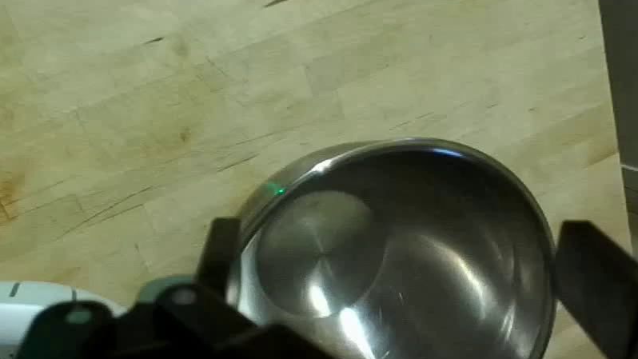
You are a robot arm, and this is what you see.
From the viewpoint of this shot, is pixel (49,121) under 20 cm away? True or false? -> false
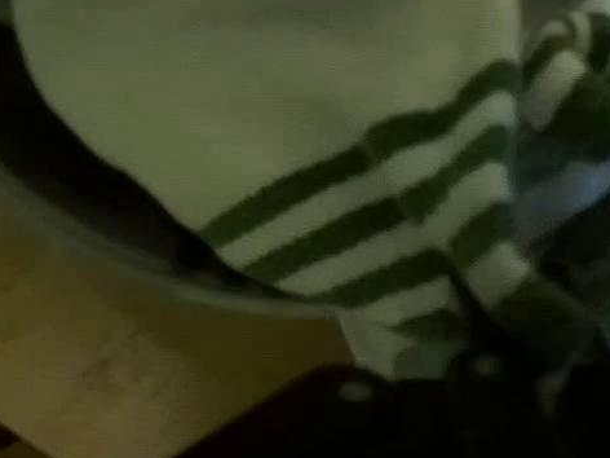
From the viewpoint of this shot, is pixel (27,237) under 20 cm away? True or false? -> false
